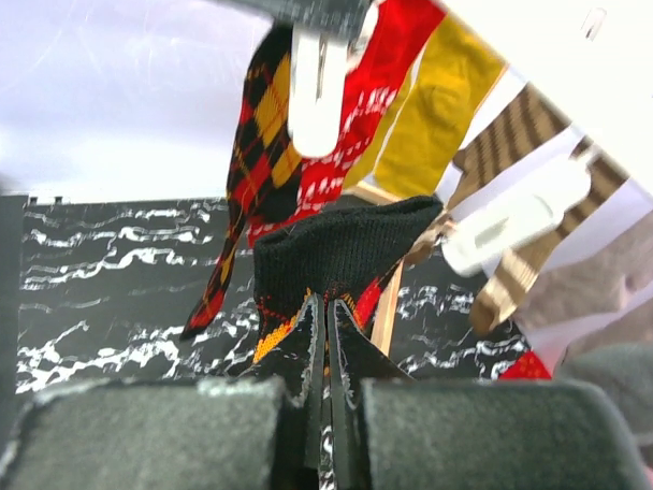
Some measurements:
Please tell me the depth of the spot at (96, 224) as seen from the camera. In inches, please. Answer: About 22.5in
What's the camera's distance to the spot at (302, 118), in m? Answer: About 0.131m
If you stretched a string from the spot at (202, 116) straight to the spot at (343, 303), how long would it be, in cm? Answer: About 54.2cm
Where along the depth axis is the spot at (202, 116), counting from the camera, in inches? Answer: About 23.8in
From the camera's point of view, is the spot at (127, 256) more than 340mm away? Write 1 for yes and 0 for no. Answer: 1
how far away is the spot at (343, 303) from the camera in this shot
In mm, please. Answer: About 136mm
